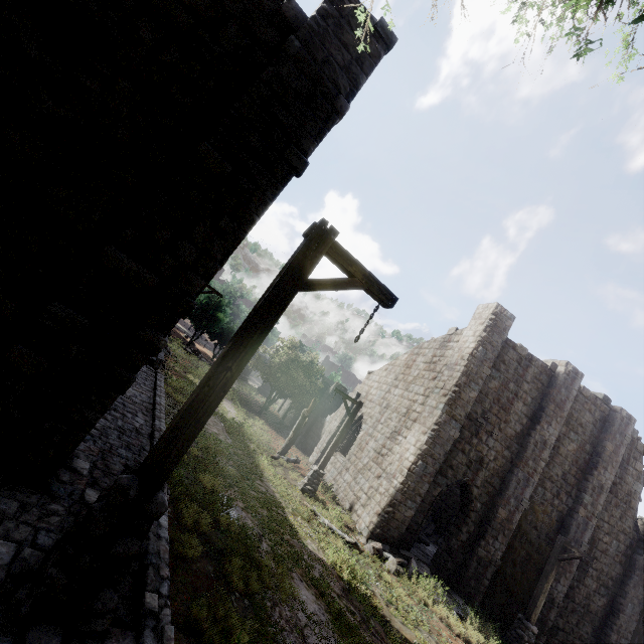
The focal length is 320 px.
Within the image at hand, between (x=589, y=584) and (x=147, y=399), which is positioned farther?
(x=589, y=584)

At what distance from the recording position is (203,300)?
47750 mm

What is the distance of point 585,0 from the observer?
6.75 feet

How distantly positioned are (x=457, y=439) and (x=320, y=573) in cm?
942

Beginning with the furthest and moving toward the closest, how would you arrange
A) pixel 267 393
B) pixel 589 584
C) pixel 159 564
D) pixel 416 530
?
pixel 267 393
pixel 589 584
pixel 416 530
pixel 159 564

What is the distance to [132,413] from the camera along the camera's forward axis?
27.1ft

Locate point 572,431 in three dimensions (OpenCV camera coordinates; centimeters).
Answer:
(1295, 565, 1667)

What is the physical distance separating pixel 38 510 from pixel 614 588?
25464mm

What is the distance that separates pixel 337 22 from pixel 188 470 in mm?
11035

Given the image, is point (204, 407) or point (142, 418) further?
point (142, 418)

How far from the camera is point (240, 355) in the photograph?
367 centimetres

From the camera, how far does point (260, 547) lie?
758 centimetres

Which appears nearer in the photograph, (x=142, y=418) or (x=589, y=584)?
(x=142, y=418)

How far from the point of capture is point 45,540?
3617 mm

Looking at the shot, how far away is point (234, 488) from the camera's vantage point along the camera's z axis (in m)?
10.1

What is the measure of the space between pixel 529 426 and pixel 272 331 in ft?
205

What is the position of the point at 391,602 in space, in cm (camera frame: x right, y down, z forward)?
(202, 808, 928)

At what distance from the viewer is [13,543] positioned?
3.33 m

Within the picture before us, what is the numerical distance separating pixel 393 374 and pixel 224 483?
1379 cm

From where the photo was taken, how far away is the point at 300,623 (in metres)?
6.02

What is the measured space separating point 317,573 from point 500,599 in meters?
12.6

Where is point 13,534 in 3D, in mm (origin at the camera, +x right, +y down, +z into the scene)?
(-3309, 2284, 3455)

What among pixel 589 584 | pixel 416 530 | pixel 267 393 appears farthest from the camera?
pixel 267 393
